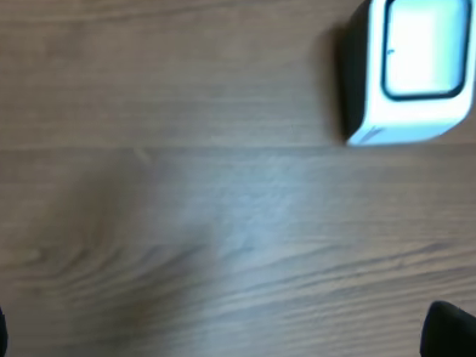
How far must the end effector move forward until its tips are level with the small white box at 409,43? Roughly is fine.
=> 25 cm
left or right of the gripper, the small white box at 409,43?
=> Right
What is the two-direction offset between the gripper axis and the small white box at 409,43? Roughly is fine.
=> Right by 16 cm, then up by 4 cm
